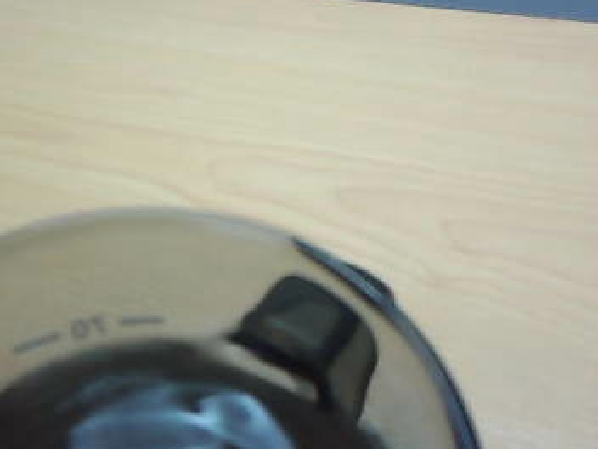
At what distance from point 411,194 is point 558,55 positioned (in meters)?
0.149

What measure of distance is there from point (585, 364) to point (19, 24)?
1.338 feet

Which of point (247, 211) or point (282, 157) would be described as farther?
point (282, 157)

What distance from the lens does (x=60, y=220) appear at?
354 mm

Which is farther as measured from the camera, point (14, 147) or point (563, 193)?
point (14, 147)

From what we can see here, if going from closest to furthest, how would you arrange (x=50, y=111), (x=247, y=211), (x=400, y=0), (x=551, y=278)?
(x=551, y=278)
(x=247, y=211)
(x=50, y=111)
(x=400, y=0)

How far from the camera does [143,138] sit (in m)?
0.399

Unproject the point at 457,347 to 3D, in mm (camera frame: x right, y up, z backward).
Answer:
(57, -44, -292)

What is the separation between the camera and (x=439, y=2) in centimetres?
172.0

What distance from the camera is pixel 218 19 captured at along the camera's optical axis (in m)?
0.496

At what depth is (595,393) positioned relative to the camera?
0.906ft

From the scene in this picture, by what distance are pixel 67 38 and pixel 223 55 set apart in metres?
0.110

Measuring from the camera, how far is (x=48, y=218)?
355 mm

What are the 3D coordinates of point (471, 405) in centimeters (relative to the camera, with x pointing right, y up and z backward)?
(5.8, -6.1, -27.5)

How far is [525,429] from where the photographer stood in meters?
0.267

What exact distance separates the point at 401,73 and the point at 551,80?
78 millimetres

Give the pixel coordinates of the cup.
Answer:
[114, 330]

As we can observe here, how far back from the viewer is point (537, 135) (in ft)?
1.266
